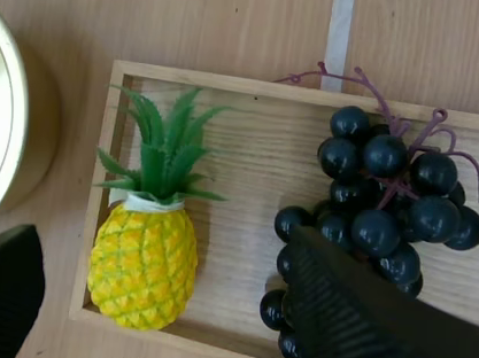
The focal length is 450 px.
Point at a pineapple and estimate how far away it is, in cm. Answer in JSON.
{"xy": [145, 250], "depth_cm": 22.1}
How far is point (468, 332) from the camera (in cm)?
6.3
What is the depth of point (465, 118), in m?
0.229
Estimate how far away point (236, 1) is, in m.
0.283
